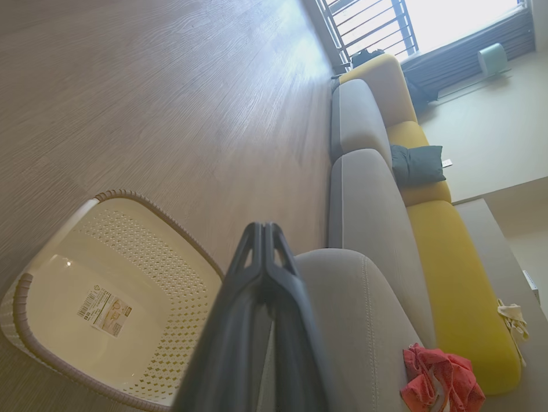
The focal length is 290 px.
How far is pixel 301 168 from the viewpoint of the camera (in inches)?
57.59

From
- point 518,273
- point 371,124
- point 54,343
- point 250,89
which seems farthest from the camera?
point 371,124

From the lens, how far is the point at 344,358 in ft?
1.768

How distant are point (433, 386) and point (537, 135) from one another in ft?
8.428

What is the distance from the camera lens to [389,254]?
3.807ft

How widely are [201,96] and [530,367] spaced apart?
71.95 inches

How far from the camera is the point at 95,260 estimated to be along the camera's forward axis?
477 millimetres

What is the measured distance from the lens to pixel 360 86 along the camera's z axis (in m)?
2.422

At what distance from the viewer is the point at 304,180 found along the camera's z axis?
144.4 cm

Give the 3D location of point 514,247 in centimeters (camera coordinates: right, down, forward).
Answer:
(167.2, 28.8, 195.7)

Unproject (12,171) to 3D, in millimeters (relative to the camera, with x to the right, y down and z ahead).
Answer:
(-401, -53, 418)

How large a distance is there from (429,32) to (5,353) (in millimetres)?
3924

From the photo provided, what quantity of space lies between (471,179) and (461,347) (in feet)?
4.861

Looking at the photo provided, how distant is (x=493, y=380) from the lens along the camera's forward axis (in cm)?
122.0

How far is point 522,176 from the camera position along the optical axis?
6.585 ft

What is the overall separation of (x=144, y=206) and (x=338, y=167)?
147.8 centimetres

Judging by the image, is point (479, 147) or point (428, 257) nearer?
point (428, 257)

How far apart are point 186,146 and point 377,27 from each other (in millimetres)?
3236

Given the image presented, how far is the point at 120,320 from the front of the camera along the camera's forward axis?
485 mm

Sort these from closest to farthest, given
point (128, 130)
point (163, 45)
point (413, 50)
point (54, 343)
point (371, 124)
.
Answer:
point (54, 343) < point (128, 130) < point (163, 45) < point (371, 124) < point (413, 50)

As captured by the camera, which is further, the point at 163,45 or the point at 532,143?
the point at 532,143

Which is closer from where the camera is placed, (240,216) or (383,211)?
(240,216)

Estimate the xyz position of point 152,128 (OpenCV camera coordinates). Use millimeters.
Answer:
(-296, -188, 681)
